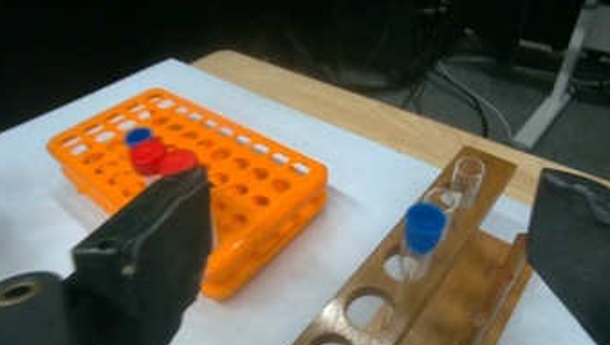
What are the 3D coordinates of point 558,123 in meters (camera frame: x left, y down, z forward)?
(-0.952, -0.183, 1.404)

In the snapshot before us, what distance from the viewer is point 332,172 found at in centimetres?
37.5

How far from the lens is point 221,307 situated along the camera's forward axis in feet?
0.914

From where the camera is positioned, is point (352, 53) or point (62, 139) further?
point (352, 53)

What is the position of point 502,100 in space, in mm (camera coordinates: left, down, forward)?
(-821, -300, 1570)

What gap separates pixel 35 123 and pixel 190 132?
0.852 feet

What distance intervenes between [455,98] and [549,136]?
0.403 meters

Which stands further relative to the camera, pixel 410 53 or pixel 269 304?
pixel 410 53

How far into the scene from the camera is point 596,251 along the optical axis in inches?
2.75

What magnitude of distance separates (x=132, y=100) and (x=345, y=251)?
0.905 feet

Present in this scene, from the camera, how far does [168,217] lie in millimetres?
73

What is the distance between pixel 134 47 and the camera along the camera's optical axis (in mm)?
1218

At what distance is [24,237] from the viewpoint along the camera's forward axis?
0.349 m

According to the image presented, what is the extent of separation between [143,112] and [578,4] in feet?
6.629

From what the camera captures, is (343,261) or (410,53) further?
(410,53)

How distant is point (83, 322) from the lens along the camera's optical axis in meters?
0.063

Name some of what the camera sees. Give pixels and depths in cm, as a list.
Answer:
- blue-capped tube (421,239): 15.7 cm

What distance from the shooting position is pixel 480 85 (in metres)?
1.672
